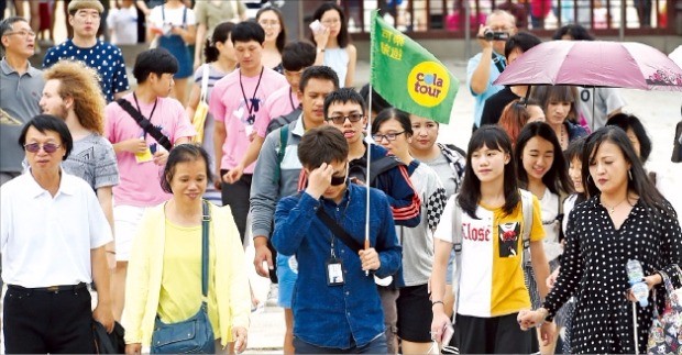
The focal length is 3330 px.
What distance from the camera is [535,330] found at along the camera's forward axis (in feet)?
54.3

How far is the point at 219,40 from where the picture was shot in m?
24.0

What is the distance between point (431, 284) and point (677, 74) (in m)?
4.02

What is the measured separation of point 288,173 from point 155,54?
3.44 meters

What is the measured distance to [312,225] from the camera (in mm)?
14993

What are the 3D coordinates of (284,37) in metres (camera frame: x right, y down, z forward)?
(-0.43, -1.05, 25.15)

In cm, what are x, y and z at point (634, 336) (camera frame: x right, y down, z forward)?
(130, 71, 1474)

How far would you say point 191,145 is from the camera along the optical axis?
1572cm

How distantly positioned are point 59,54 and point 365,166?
318 inches

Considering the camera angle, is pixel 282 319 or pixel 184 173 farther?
pixel 282 319

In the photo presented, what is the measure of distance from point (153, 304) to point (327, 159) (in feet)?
3.74

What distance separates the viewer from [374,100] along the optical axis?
22012mm

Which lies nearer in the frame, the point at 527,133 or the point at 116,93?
the point at 527,133

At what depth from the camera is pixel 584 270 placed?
591 inches

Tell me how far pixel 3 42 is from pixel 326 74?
5172 mm

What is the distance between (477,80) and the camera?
23.4 metres

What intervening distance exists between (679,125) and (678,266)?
238 inches

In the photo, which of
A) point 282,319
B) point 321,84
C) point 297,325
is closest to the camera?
point 297,325

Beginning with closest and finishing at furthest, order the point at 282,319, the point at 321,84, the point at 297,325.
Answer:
the point at 297,325 → the point at 321,84 → the point at 282,319

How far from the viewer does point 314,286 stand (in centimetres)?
1495

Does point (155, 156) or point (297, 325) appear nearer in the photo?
point (297, 325)

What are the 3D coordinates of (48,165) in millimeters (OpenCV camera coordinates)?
(-1406, -58, 16036)

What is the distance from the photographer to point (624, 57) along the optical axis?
19.5 metres
